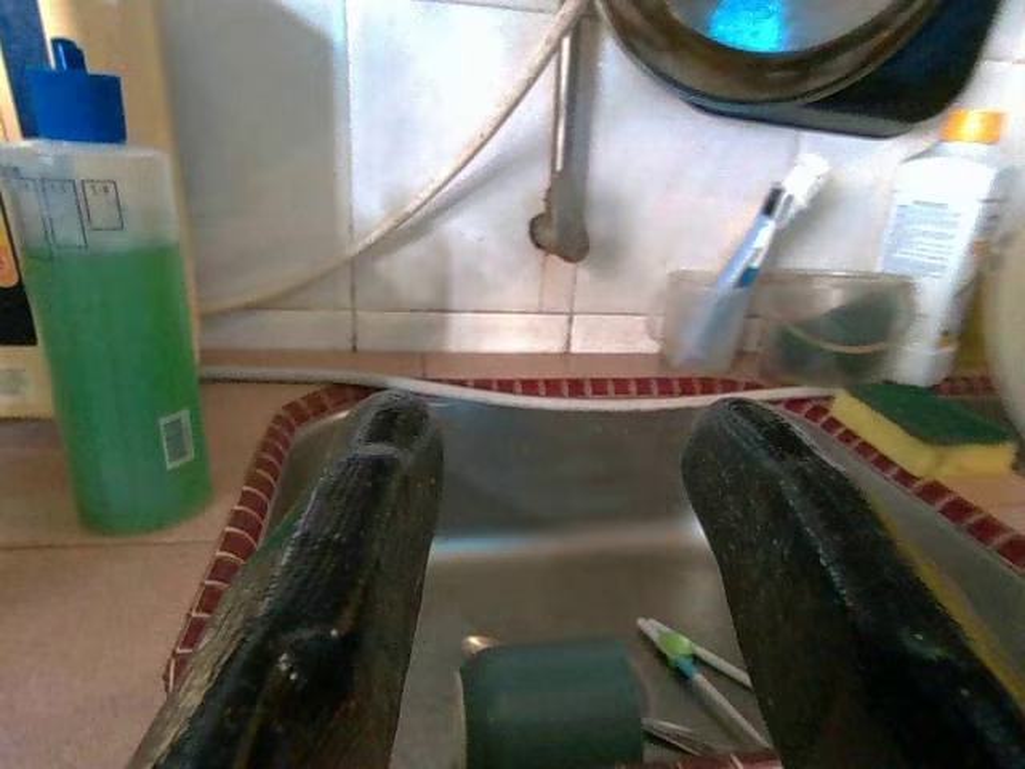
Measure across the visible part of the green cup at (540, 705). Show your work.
True size ≈ 9.5 cm
Edge pixels: (465, 709), (644, 701)
Size in the image = √((644 − 465)² + (709 − 701)²) = 179 px
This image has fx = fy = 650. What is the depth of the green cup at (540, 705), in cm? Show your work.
Depth = focal length × true size ÷ size in the image = 650 × 9.5 ÷ 179 = 34.5 cm
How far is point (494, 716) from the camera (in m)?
0.34
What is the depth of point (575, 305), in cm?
57.7
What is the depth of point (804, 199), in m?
0.49
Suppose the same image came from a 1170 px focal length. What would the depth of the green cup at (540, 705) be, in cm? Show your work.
Depth = focal length × true size ÷ size in the image = 1170 × 9.5 ÷ 179 = 62.1 cm
